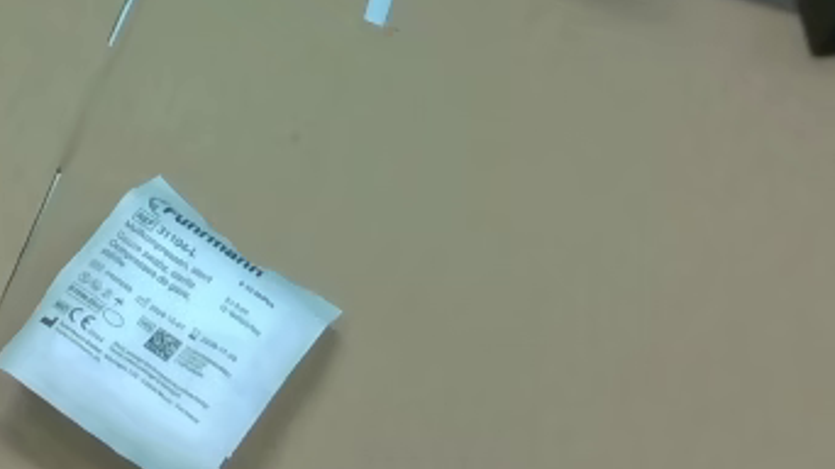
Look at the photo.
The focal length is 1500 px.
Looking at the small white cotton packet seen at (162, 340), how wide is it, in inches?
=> 2.7 in
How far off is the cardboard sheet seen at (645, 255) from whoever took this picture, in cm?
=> 48.4 cm
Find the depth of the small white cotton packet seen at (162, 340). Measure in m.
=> 0.425 m
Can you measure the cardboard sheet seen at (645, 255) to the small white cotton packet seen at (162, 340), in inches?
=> 6.5 in
